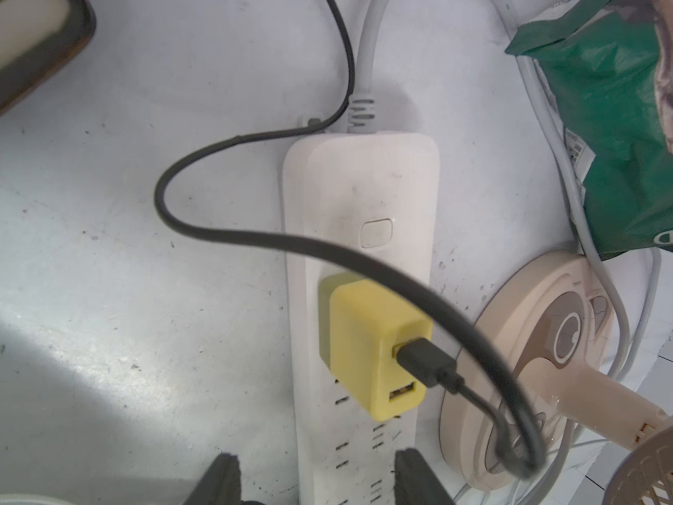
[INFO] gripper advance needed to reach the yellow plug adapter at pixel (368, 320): 4 centimetres
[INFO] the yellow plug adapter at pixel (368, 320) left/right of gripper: Right
